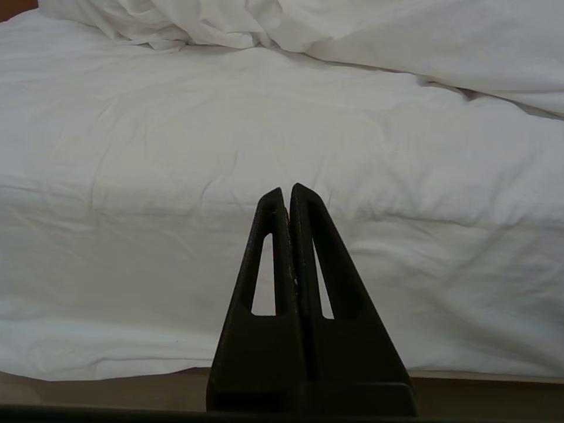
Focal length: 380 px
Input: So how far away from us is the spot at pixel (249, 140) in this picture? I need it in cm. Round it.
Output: 39
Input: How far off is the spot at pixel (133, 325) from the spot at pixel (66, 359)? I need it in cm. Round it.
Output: 9
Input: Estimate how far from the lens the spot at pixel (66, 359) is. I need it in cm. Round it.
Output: 44
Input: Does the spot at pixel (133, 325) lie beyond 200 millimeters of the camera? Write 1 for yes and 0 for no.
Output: 1
